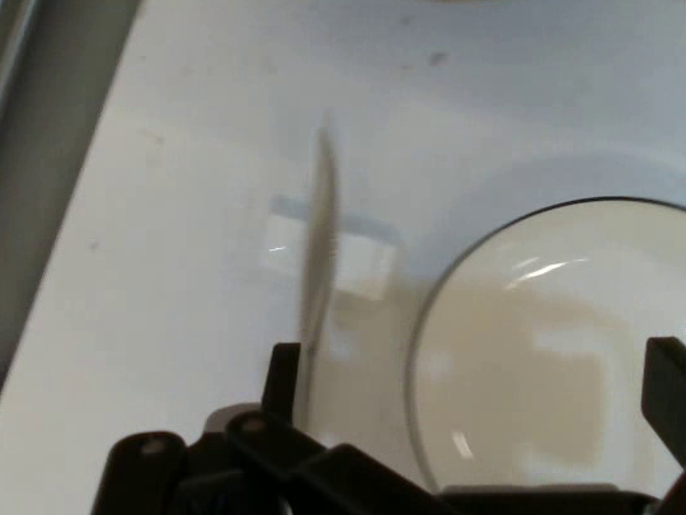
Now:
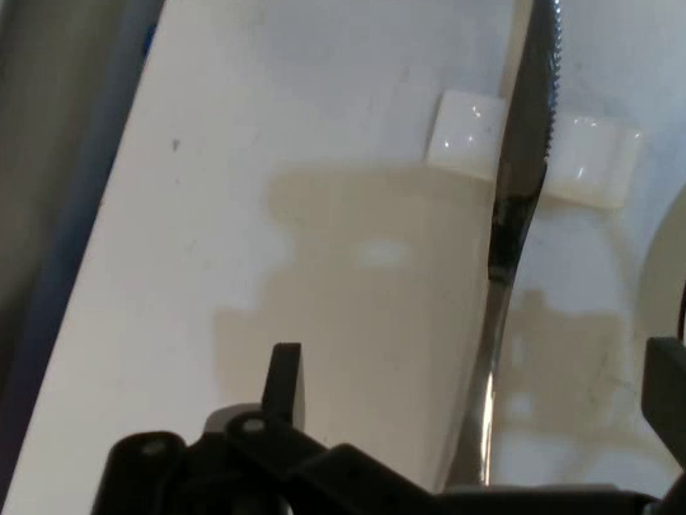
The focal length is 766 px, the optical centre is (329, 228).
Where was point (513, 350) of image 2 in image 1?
[318, 404]
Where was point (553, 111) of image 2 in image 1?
[337, 230]
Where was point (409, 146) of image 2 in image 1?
[252, 253]
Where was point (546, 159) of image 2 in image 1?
[336, 263]
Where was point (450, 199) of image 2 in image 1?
[278, 291]
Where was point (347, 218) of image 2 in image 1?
[208, 304]
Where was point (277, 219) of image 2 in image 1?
[159, 304]
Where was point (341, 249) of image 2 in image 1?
[203, 328]
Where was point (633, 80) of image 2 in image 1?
[397, 210]
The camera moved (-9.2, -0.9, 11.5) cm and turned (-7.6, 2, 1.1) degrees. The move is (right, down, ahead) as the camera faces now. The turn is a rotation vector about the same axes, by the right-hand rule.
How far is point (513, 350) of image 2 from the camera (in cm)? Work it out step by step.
Match in image 1: (318, 404)
Lens distortion: small
Without the rotation = (318, 404) rotated by (7.6, -2, -1.1) degrees = (294, 300)
Disparity in x = 294 - 513 = -219 px
Pixels from centre = 294 - 329 = -35 px
Depth = (focal length * move right - pixels from centre * move ahead) / disparity = (766 * (-9.2) - (-35) * 11.5) / (-219) = (-7047.2 - (-402.5)) / (-219) = -6644.7 / (-219) = 30.3 cm
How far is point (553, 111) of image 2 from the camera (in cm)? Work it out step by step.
Match in image 1: (337, 230)
Lens distortion: small
Without the rotation = (337, 230) rotated by (7.6, -2, -1.1) degrees = (309, 128)
Disparity in x = 309 - 553 = -244 px
Pixels from centre = 309 - 329 = -20 px
Depth = (focal length * move right - pixels from centre * move ahead) / disparity = (766 * (-9.2) - (-20) * 11.5) / (-244) = (-7047.2 - (-230)) / (-244) = -6817.2 / (-244) = 27.9 cm
